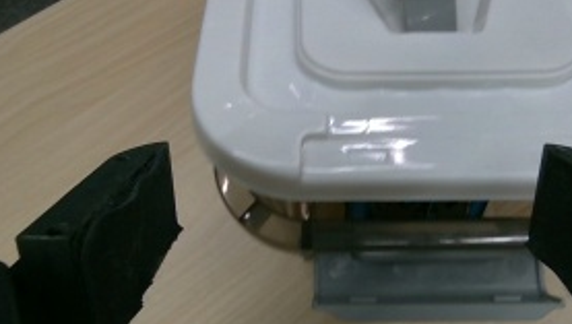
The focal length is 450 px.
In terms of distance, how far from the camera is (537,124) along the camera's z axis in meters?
0.159

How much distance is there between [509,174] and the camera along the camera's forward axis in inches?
5.84

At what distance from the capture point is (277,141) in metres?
0.161

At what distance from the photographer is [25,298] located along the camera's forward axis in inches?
2.71

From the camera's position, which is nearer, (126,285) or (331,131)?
(126,285)

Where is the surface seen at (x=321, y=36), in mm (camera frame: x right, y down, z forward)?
(15, -53, 188)

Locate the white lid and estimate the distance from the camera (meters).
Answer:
[453,83], 0.171 meters

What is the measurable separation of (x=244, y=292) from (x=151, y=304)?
57 mm

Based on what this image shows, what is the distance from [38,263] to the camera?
0.067 meters

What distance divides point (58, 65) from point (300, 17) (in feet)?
0.832

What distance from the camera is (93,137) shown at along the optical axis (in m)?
0.331

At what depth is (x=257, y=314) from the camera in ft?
0.888

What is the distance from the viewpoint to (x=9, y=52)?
1.232ft

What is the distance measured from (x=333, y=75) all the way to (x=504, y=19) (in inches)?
3.19

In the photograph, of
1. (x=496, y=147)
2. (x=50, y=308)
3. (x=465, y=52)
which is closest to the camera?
(x=50, y=308)

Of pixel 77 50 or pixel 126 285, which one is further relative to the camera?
pixel 77 50

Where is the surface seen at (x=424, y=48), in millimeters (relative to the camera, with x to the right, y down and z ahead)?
(57, -47, 181)

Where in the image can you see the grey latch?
[430, 277]

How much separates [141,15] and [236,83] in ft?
0.812
